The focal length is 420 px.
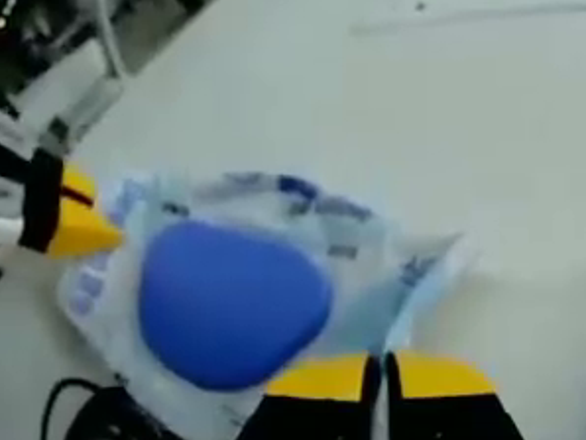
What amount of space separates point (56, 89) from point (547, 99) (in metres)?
2.050

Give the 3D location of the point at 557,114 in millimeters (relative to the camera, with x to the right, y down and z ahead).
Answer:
(129, -50, 170)

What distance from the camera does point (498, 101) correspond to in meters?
0.197

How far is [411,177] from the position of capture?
0.654 feet

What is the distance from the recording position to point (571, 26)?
0.199 metres

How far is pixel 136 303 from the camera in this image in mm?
201

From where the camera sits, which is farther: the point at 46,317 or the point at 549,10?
the point at 46,317

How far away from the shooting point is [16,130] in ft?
0.668

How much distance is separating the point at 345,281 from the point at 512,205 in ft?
0.256

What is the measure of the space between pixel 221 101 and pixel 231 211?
0.208 m

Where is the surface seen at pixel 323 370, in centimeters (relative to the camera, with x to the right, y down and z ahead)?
(0.7, 3.8, 10.0)

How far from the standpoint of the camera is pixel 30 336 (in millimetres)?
317

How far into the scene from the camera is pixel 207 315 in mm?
179

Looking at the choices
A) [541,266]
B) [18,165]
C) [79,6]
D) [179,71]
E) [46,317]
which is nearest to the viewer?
[541,266]

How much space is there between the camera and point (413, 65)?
256mm

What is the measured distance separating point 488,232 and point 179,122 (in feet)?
1.073

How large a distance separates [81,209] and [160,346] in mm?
82

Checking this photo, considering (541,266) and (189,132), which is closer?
(541,266)

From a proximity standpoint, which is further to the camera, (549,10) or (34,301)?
(34,301)

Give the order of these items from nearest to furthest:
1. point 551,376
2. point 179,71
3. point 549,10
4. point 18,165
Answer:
point 551,376
point 18,165
point 549,10
point 179,71

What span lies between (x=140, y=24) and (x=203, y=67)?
13.809 ft

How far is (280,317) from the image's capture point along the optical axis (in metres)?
0.163

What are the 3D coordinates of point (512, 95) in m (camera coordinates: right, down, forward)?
(0.117, -0.066, 0.194)
